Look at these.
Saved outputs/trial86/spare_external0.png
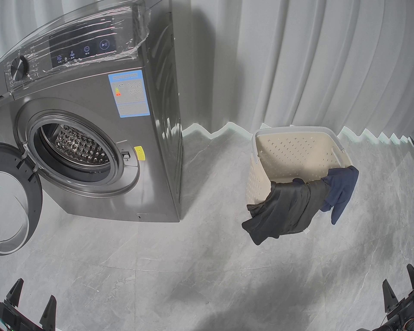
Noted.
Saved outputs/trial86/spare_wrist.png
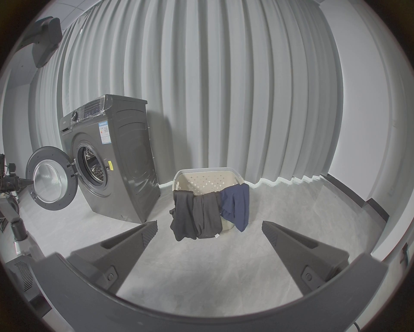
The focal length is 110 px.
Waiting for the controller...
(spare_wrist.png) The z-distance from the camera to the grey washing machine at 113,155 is 18.3 in.
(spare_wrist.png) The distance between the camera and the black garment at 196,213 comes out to 19.9 in.
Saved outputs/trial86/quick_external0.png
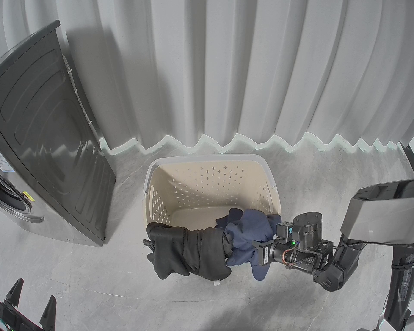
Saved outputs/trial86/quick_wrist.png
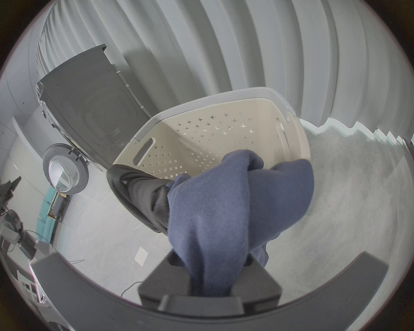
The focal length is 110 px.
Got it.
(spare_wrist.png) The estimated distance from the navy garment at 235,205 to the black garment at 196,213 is 7.4 in.
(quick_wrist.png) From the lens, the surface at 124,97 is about 17.8 in away.
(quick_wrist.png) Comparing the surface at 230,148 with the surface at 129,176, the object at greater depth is the surface at 230,148.
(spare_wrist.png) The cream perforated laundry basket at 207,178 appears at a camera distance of 30.1 in.
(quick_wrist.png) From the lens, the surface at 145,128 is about 12.7 in away.
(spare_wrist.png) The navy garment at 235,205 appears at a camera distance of 20.0 in.
